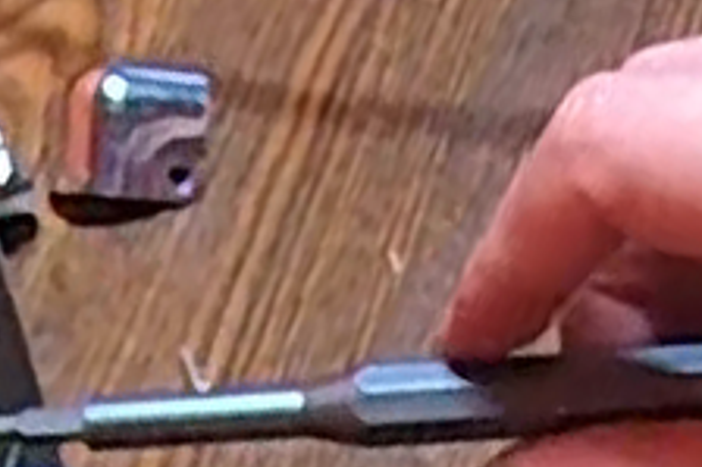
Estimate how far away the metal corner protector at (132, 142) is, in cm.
36.9
